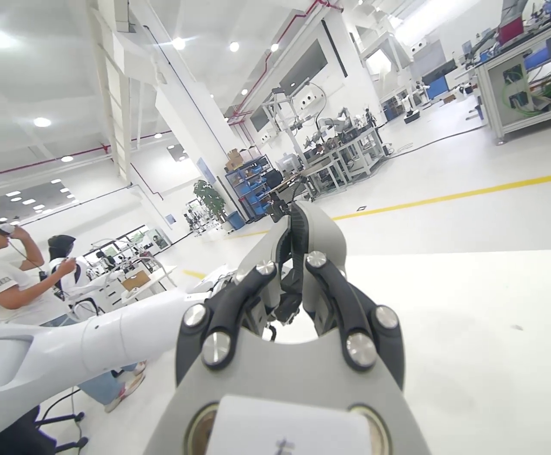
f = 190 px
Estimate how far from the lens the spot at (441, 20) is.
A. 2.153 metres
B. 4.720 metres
B
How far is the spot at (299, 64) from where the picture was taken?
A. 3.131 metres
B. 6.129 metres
B
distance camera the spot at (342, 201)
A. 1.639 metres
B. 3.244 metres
B
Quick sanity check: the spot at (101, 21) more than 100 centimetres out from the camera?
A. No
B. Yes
B
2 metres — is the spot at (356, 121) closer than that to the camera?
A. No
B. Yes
A
